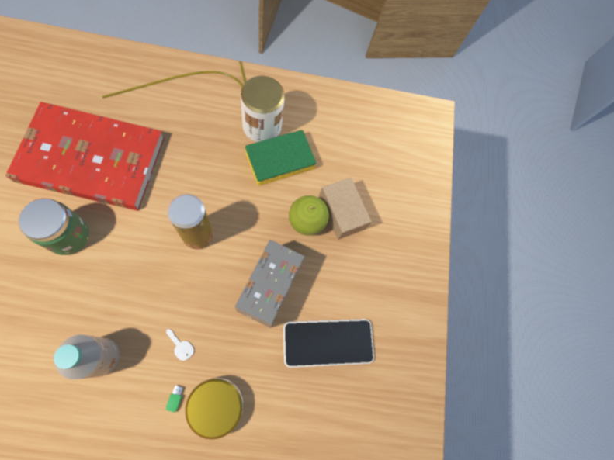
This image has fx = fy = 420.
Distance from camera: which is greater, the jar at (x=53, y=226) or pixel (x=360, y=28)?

Pixel (x=360, y=28)

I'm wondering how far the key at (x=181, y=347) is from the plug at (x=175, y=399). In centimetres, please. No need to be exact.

~8 cm

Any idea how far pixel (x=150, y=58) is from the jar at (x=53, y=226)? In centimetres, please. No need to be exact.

~40 cm

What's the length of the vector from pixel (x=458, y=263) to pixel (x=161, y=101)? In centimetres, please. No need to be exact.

~111 cm

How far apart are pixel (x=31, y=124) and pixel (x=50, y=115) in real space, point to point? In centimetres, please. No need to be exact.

~4 cm

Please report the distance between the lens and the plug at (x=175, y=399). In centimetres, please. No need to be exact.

~65 cm

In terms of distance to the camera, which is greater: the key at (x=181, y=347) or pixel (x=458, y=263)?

Pixel (x=458, y=263)

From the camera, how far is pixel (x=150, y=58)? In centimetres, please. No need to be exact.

~83 cm

